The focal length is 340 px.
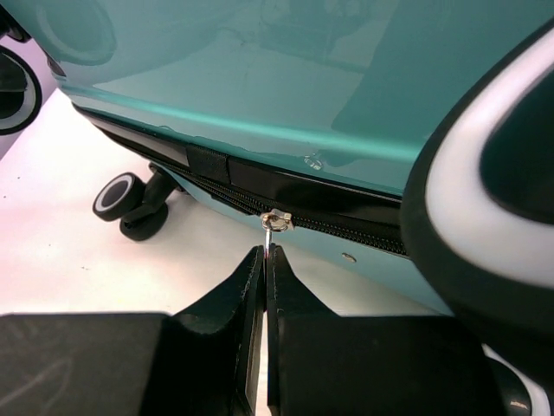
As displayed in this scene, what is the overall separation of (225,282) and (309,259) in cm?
16.8

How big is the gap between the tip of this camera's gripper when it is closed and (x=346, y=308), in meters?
0.111

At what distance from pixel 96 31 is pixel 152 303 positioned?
0.218 meters

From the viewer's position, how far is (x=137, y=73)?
0.169m

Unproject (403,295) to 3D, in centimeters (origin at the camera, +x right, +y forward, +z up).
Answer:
(8.1, 22.0, -5.4)

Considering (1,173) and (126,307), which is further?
(1,173)

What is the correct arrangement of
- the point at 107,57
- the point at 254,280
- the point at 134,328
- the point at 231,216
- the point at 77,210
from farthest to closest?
1. the point at 77,210
2. the point at 231,216
3. the point at 107,57
4. the point at 254,280
5. the point at 134,328

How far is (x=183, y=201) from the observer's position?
0.360 m

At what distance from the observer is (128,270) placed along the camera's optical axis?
1.097 ft

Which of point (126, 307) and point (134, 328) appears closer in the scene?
point (134, 328)

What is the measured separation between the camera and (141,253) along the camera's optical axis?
0.341m

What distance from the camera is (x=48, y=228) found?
43.1cm

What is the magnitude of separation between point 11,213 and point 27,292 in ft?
0.569

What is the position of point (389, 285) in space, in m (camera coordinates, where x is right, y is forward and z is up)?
(0.071, 0.218, -0.048)

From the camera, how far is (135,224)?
1.104ft

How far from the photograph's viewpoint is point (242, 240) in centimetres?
30.1

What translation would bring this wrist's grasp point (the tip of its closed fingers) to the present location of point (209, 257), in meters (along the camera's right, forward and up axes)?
(-0.056, 0.156, -0.023)

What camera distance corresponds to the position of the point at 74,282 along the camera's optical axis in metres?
0.355

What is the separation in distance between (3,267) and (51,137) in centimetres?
25.6

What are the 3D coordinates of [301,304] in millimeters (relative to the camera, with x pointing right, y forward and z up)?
(6, 85, -23)

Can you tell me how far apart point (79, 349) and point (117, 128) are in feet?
0.740

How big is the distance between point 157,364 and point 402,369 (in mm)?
23

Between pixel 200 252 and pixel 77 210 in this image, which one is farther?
pixel 77 210

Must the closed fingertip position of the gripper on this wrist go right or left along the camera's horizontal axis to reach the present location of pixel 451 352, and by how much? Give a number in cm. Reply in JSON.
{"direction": "right", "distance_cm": 2.1}

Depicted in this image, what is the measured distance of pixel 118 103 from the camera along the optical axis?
0.197 meters

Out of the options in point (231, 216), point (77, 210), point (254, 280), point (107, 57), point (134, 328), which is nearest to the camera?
point (134, 328)

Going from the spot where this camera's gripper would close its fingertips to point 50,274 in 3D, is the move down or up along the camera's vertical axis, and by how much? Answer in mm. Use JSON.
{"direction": "down", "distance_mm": 52}
